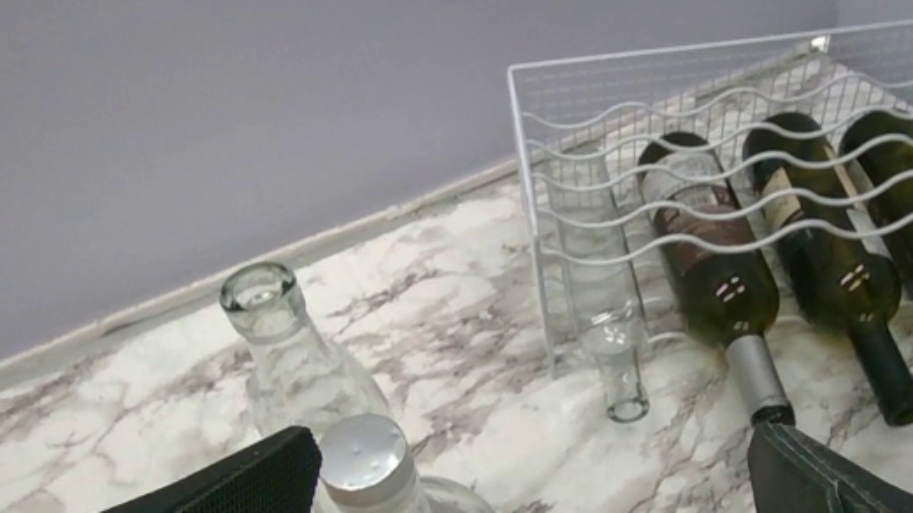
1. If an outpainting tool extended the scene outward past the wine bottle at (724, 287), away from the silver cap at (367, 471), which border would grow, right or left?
right
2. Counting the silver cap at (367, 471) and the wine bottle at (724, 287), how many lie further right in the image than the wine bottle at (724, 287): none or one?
none
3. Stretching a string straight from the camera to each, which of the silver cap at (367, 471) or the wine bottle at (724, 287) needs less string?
the silver cap
